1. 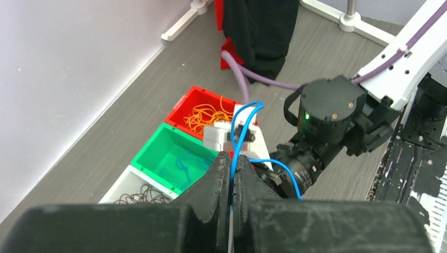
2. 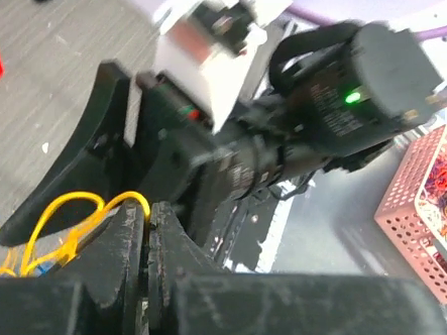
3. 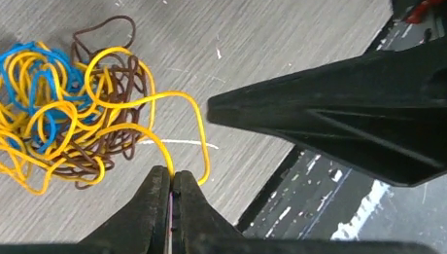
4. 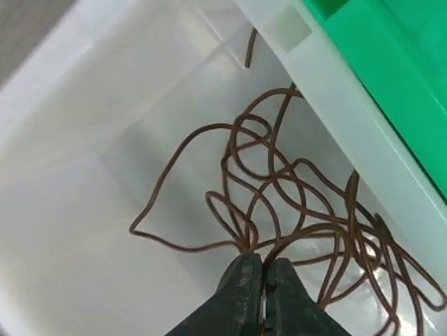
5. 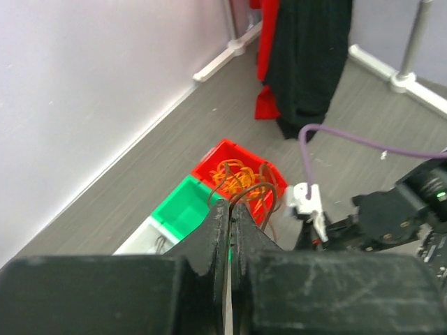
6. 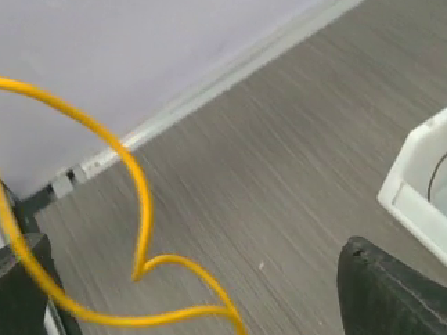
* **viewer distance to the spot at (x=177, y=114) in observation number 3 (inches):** 12.1
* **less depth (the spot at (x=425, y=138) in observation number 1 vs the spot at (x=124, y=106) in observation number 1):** spot at (x=425, y=138) in observation number 1
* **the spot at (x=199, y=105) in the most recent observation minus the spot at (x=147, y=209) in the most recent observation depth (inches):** 3.7
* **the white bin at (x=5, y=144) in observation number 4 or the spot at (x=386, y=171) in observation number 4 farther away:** white bin at (x=5, y=144) in observation number 4
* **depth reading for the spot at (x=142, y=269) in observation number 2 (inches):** 3.6
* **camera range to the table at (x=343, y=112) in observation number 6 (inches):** 23.8
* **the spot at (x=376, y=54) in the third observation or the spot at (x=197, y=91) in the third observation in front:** spot at (x=376, y=54) in the third observation
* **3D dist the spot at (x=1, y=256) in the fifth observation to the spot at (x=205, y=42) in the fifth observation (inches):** 30.4
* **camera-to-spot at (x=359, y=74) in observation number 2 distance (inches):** 8.2
